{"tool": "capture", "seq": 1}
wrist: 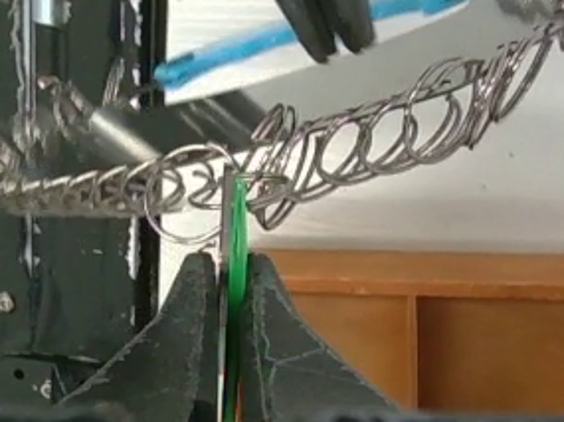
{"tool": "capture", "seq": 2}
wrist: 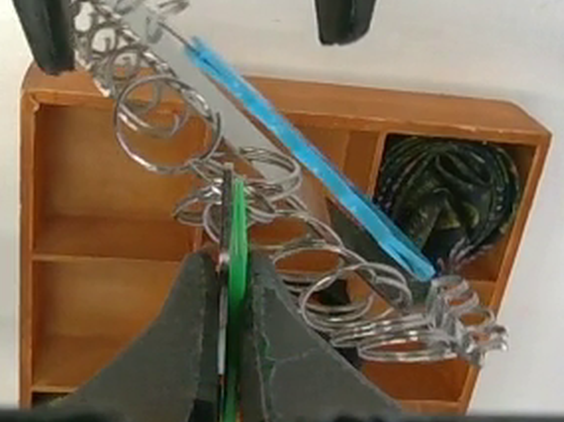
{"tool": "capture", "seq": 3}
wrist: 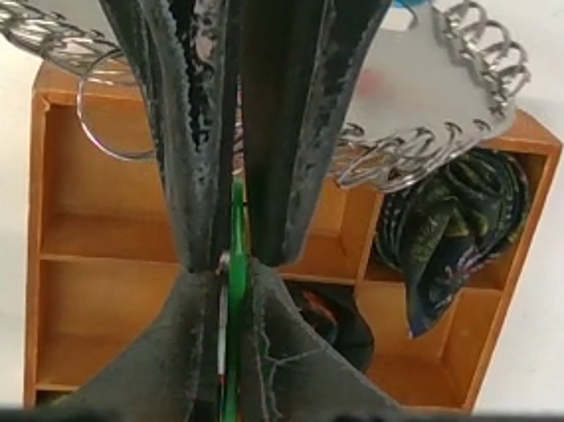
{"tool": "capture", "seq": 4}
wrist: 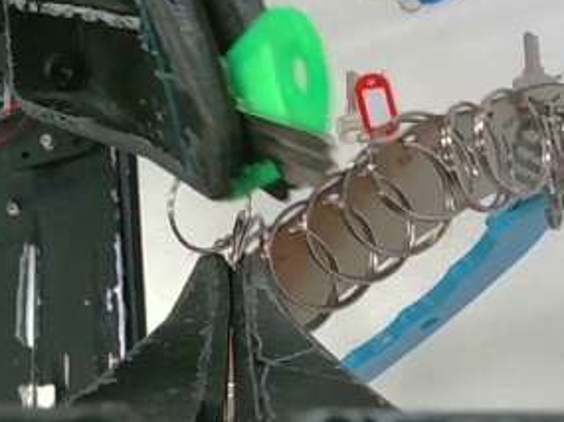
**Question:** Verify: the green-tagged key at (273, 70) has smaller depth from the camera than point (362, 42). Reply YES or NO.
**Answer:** YES

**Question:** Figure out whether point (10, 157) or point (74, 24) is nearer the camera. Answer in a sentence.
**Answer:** From the camera's viewpoint, the closer of point (74, 24) and point (10, 157) is point (74, 24).

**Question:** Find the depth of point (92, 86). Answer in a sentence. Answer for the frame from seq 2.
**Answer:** From the look of it, point (92, 86) is 35.4 centimetres from the camera.

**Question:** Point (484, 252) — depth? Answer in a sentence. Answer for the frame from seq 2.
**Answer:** Relative to the camera, point (484, 252) sits at a depth of 43.3 centimetres.

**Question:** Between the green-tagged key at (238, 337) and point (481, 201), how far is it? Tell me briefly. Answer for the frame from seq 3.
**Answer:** Point (481, 201) and the green-tagged key at (238, 337) are 28.6 centimetres apart.

